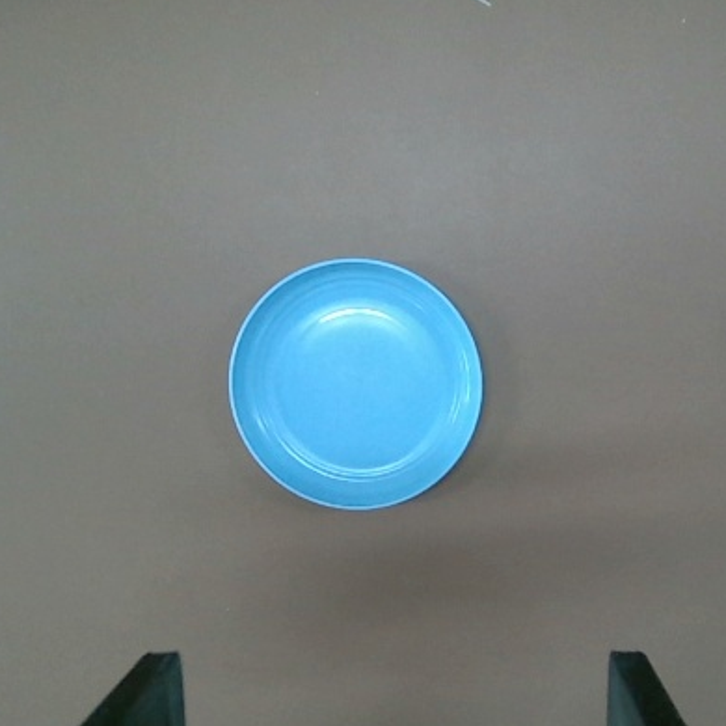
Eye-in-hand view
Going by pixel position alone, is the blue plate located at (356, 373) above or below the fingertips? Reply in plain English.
In the shot, the blue plate located at (356, 373) is above the fingertips.
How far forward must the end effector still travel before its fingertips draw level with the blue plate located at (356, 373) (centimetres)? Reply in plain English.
42 centimetres or so.
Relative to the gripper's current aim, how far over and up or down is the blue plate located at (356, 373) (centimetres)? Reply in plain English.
About 6 centimetres to the left and 4 centimetres up.
